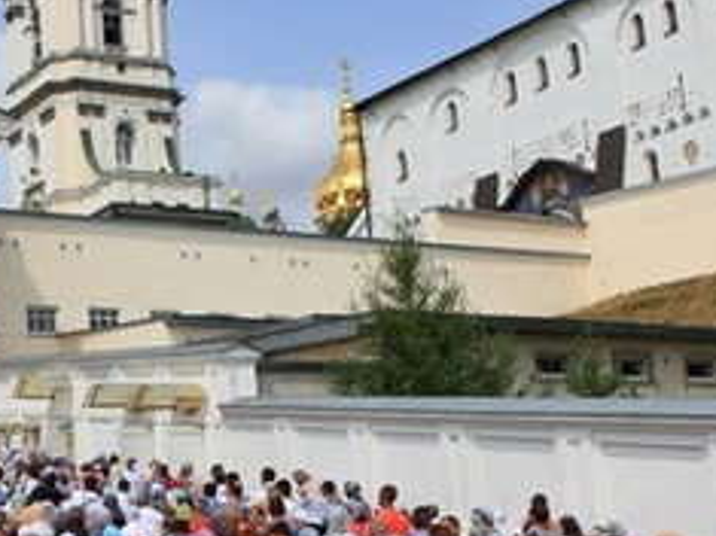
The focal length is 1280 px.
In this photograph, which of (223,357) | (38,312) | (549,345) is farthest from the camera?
(38,312)

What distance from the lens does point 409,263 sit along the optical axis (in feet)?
88.4

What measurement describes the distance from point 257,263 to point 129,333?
10.2 m

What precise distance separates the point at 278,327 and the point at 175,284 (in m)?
17.5

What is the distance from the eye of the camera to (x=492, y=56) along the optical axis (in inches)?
3011

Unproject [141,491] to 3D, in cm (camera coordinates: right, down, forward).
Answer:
(-255, 267, 1502)

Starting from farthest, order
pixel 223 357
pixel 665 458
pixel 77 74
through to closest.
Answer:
1. pixel 77 74
2. pixel 223 357
3. pixel 665 458

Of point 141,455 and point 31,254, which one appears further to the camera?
point 31,254

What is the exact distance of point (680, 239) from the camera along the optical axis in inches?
2302

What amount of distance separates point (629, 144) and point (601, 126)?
2413mm

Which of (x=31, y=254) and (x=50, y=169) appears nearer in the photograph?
(x=31, y=254)

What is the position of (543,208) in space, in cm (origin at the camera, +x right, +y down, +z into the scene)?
(919, -296, 7012)

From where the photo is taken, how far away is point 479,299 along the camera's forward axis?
54.1 metres

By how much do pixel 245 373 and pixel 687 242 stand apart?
36.8 m

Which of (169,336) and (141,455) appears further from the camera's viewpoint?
(169,336)

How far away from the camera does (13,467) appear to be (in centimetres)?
2045

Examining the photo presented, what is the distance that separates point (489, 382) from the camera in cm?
2609

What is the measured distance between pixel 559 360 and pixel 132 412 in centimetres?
1033

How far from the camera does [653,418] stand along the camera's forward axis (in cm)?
1779

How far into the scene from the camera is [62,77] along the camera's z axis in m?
63.9

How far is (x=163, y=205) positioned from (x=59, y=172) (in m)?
5.81

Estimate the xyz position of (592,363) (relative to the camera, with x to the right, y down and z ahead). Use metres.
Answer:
(4.83, 2.09, 28.96)

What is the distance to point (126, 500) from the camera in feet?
46.5
